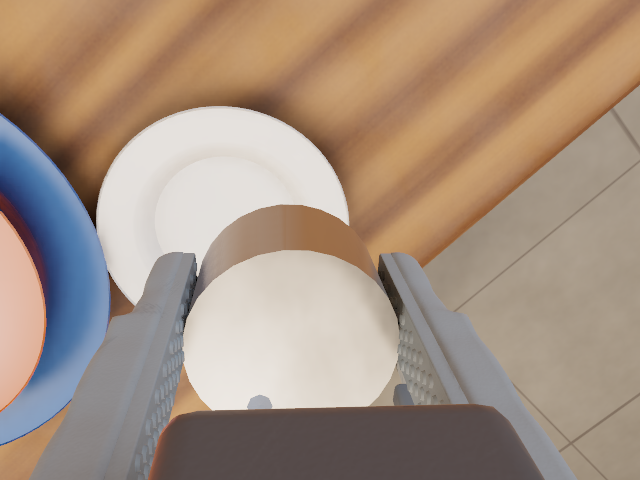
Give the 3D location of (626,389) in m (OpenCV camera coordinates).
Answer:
(0.863, 0.421, 1.564)

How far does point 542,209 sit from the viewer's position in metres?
1.334

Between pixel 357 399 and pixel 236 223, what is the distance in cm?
5.8

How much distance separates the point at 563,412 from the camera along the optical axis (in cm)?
157.4

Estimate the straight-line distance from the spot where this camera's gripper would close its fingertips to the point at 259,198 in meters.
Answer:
0.179

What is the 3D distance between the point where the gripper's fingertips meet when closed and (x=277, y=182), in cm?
17.7

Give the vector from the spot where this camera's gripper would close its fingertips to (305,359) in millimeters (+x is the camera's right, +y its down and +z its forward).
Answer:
(6, 19, -29)

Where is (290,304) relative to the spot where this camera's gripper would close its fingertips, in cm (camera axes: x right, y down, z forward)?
(0.3, 0.4, -3.5)

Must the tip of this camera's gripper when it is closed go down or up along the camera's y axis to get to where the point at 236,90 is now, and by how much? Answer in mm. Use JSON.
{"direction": "up", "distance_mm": 98}

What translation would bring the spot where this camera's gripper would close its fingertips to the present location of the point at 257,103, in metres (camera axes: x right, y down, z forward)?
(-0.027, -0.091, 0.157)

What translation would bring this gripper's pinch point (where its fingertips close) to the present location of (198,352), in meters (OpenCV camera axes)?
(-0.020, 0.016, -0.032)

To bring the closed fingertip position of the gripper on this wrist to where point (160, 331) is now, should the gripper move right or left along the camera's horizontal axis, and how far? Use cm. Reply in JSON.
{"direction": "left", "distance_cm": 2.5}

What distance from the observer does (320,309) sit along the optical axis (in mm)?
134

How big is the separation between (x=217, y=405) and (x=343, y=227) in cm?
5.8

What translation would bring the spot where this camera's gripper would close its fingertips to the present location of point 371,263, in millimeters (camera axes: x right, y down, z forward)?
(23, -5, -18)

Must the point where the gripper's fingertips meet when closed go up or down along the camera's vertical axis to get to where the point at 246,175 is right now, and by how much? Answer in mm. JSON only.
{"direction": "up", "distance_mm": 50}

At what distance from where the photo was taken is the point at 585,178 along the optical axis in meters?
1.314

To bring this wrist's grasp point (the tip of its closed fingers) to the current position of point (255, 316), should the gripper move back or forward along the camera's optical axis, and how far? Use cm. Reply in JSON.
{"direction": "back", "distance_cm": 3.5}

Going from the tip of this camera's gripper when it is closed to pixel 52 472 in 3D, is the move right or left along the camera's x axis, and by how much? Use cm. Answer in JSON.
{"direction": "left", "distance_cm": 3.0}

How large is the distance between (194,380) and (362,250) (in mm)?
55
